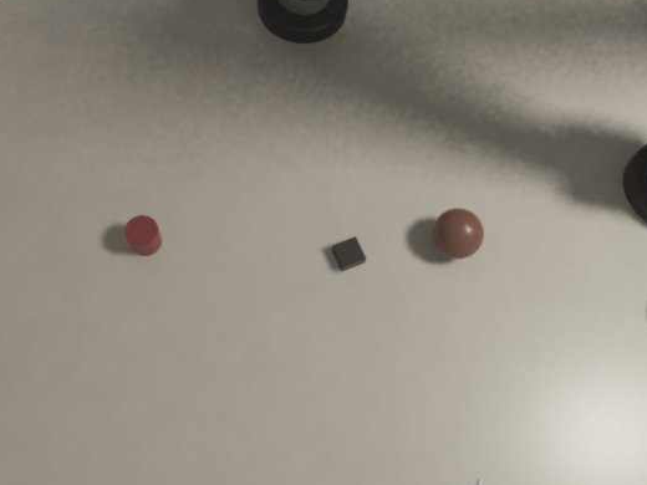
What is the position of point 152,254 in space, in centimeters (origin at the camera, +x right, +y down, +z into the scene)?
(-22.0, 1.5, 87.7)

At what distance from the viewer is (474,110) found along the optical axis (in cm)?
100.1

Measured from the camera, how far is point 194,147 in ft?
3.08

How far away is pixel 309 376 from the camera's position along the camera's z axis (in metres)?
0.84

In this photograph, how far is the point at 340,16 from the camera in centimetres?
100.6

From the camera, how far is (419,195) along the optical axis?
0.94 meters

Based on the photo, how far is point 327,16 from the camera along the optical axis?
3.283 feet

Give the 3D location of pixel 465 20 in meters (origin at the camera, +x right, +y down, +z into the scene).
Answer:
(0.226, -0.352, 1.064)

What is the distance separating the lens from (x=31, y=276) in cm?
85.4

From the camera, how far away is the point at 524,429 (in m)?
0.83

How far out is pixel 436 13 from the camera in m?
1.06
